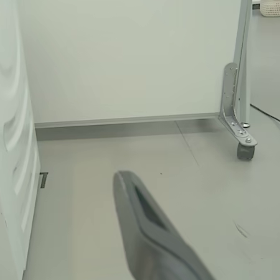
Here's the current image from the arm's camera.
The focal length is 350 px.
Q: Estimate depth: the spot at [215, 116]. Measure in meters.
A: 1.176 m.
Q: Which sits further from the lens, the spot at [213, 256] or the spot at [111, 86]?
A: the spot at [111, 86]
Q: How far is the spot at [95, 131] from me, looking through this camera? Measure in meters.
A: It's 1.187 m away.
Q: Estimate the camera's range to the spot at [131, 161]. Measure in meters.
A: 1.039 m from the camera.
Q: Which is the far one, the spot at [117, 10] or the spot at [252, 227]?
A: Probably the spot at [117, 10].
